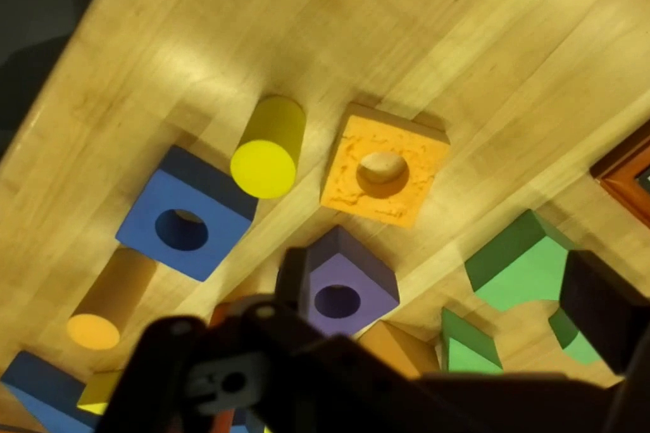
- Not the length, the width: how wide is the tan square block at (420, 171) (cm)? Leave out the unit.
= 7
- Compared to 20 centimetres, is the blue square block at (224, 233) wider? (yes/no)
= no
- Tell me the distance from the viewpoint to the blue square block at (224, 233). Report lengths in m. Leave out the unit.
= 0.34
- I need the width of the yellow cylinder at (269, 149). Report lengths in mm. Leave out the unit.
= 36
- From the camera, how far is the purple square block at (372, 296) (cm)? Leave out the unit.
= 37
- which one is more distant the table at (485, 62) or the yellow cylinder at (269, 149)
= table
